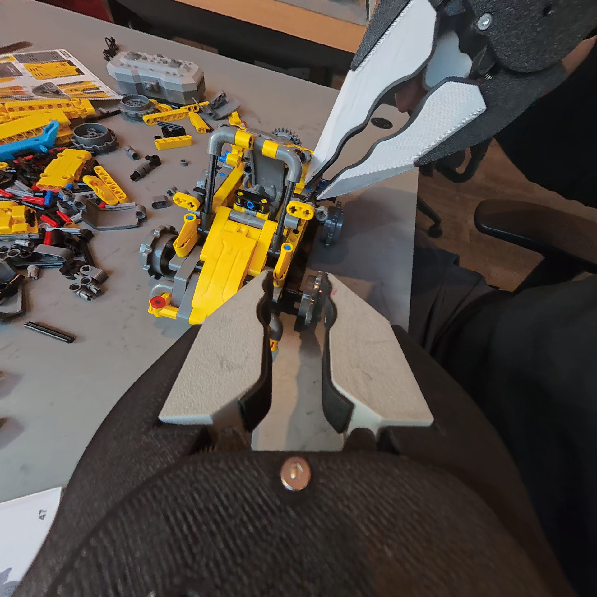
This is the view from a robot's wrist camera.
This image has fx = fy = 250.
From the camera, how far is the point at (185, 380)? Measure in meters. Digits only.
0.073

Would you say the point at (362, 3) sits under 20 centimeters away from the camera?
No

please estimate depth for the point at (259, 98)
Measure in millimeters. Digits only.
375

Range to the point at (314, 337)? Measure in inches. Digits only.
7.3

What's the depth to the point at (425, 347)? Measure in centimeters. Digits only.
28.1

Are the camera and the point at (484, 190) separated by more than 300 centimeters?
No

